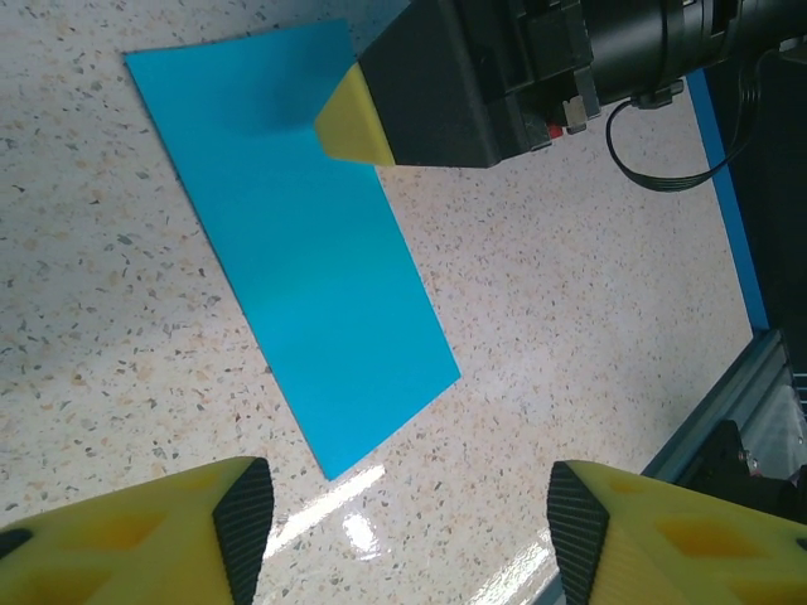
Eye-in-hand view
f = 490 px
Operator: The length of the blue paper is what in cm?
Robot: 19.4 cm
